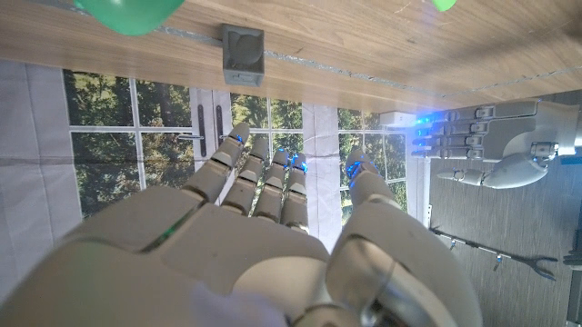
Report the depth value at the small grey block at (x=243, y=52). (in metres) 0.265
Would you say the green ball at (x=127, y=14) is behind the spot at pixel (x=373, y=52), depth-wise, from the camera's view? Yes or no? No.
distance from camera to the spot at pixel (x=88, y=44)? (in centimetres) 31.3
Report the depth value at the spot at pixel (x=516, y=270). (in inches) 57.9
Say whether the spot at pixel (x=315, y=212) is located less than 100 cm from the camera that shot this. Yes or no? Yes.
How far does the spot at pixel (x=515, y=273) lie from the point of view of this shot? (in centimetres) 147.9
